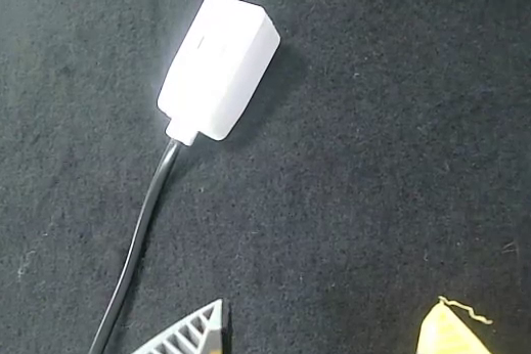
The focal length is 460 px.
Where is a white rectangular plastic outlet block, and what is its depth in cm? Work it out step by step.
Pixel: (229, 46)
Opposite edges: (177, 52), (252, 91)
Apparent size = √((252 - 177)² + (91 - 52)²) = 85 px
Actual size ≈ 3.4 cm
Distance from the camera = focal length × actual size / apparent size = 460 × 3.4 / 85 = 18.4 cm
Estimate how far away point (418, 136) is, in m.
0.164
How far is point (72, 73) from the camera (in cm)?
23.9
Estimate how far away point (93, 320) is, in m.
0.193
